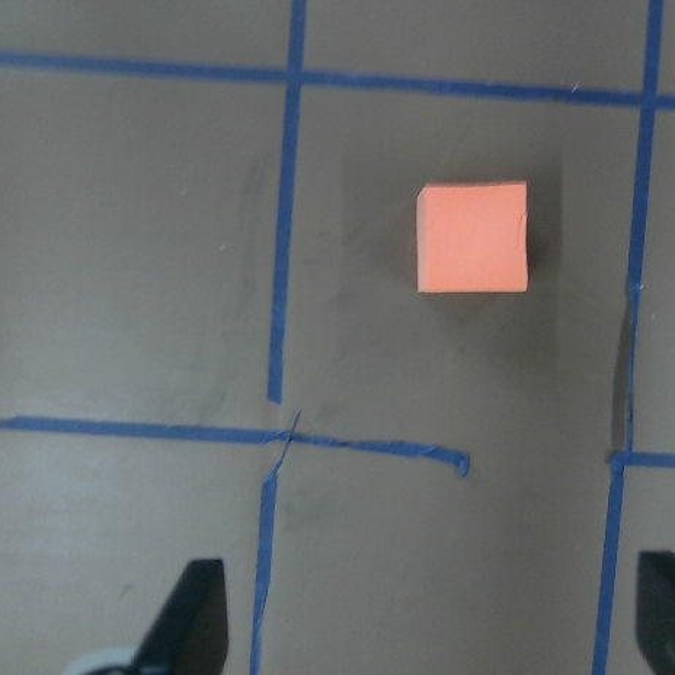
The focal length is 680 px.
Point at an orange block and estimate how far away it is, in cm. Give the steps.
Pixel: (472, 227)
Opposite edges: (472, 185), (472, 291)
Apparent size = 291 - 185 = 106 px
Physical size: about 6.2 cm
Distance = focal length * physical size / apparent size = 680 * 6.2 / 106 = 39.8 cm
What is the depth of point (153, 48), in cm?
44.3
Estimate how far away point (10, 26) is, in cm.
44.1
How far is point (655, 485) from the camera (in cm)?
46.7
